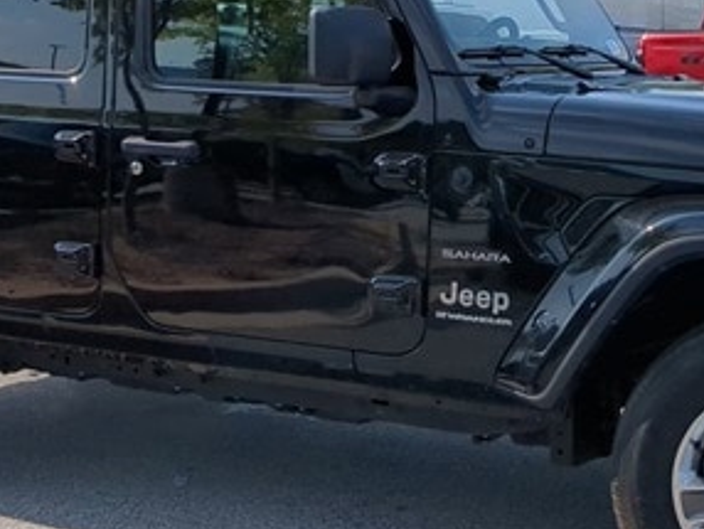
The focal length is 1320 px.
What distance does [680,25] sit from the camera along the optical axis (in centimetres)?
2447

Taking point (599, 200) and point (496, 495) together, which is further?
point (496, 495)

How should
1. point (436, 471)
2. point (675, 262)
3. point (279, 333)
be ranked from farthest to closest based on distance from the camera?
point (436, 471), point (279, 333), point (675, 262)

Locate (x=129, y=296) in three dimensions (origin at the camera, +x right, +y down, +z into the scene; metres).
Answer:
(-0.69, 0.10, 4.17)

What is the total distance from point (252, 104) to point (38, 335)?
1154mm

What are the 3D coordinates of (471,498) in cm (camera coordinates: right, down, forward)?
(41, 80, 452)

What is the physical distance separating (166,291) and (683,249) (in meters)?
1.64

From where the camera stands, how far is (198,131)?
3.97 m

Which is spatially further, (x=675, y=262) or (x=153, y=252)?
(x=153, y=252)

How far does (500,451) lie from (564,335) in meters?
1.68

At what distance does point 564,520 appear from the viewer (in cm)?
430

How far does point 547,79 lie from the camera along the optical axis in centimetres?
389

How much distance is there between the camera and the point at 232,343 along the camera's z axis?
4037 mm

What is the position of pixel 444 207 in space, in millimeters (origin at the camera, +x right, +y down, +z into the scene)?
(255, -157, 3636)

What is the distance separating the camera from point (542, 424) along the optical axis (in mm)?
3628

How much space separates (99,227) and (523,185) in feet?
4.62

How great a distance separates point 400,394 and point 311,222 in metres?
0.56

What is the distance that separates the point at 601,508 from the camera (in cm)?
441

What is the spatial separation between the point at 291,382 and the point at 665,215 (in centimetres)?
125

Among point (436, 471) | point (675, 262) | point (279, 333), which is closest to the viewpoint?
point (675, 262)

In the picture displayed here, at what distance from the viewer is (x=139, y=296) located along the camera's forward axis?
13.6ft

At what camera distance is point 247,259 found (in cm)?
394

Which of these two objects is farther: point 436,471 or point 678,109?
point 436,471
